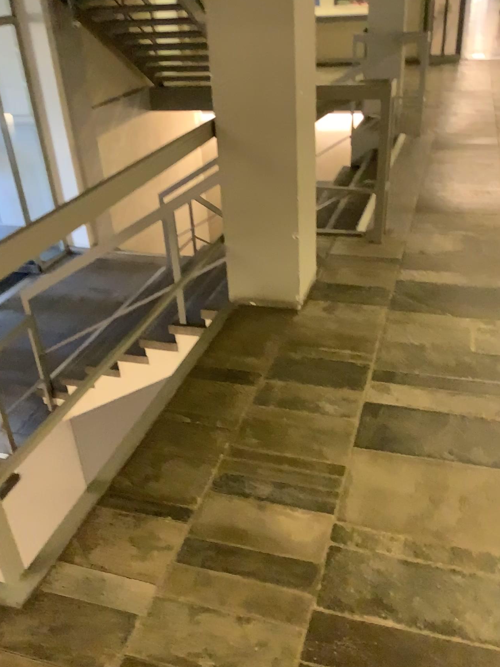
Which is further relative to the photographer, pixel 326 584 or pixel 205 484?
pixel 205 484

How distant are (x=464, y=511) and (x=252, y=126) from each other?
5.84ft

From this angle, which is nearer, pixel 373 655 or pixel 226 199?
pixel 373 655

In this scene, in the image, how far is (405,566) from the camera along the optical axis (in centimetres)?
172

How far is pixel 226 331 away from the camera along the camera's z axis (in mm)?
2953

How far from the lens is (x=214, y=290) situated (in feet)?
15.3

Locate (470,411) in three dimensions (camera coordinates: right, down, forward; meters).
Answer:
(0.82, 0.29, 2.32)

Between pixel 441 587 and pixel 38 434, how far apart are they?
122 cm

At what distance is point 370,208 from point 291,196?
1.68 meters

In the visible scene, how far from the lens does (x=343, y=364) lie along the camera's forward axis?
2654 millimetres

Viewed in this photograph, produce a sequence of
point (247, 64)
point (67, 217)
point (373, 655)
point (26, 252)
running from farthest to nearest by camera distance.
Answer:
point (247, 64) > point (67, 217) > point (26, 252) > point (373, 655)

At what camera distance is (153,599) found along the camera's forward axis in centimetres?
169

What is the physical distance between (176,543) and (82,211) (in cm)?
104

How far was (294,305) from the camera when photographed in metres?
3.11

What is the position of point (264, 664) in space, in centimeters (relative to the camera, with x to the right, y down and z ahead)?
(4, 80, 150)

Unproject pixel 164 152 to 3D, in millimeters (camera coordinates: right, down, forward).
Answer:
(-319, -677, 2344)

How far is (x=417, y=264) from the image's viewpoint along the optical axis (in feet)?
11.6

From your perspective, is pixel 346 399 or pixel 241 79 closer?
pixel 346 399

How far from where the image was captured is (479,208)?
4261 mm

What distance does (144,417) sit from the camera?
238 centimetres

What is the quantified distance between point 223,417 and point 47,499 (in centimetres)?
70

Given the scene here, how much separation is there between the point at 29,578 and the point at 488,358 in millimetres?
1944

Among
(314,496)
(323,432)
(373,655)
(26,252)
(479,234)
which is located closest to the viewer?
(373,655)
